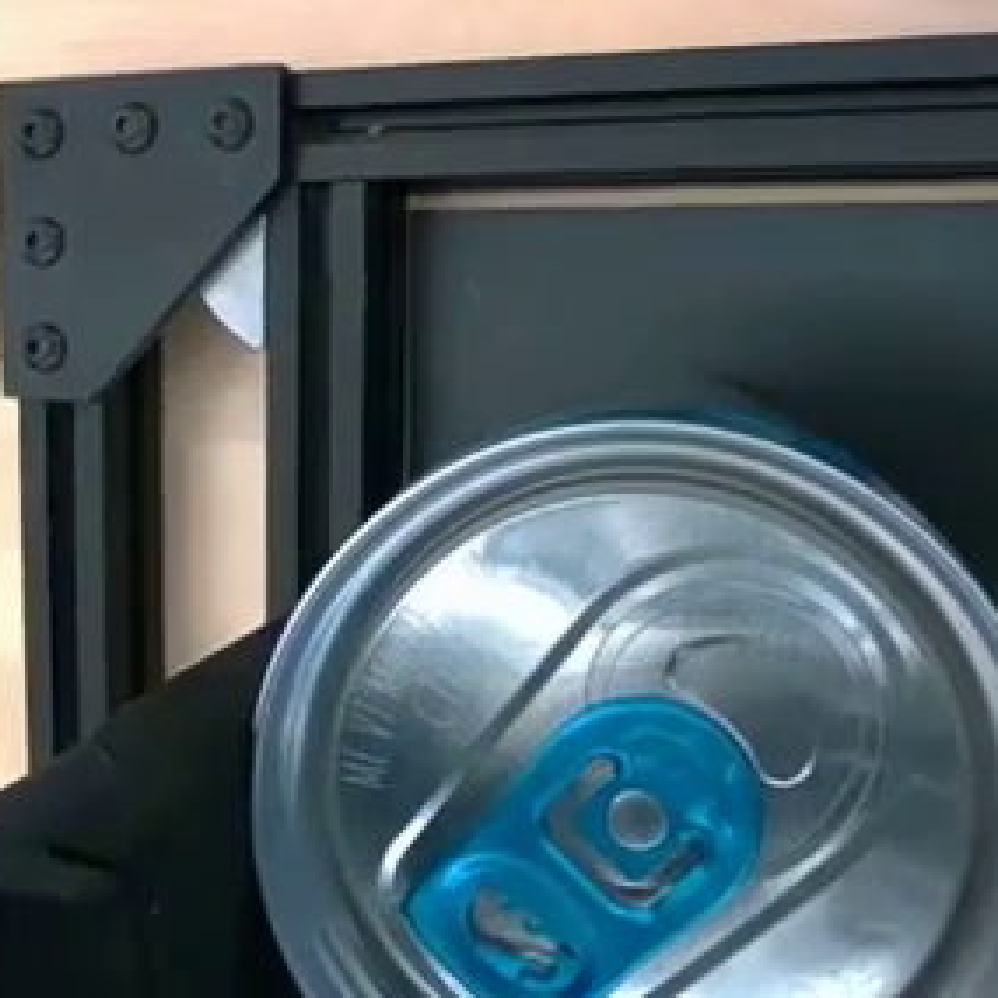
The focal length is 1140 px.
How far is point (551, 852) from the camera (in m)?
0.068
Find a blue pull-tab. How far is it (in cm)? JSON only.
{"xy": [656, 768], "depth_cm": 6.8}
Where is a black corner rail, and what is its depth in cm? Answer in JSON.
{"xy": [145, 208], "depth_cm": 20.5}
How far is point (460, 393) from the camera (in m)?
0.217
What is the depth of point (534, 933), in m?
0.068
